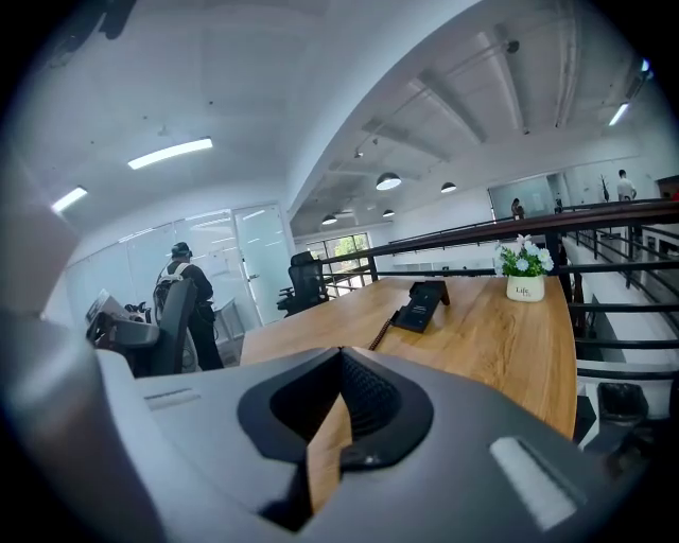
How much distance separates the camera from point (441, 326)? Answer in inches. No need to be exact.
Maybe 16 inches.
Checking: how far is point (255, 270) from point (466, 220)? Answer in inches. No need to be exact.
Just about 229 inches.
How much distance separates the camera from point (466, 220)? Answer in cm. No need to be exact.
The depth is 413 centimetres.
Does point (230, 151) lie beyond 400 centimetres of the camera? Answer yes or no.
No
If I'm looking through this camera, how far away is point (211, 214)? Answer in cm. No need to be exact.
It's roughly 247 centimetres from the lens.
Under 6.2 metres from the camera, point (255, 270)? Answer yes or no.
Yes
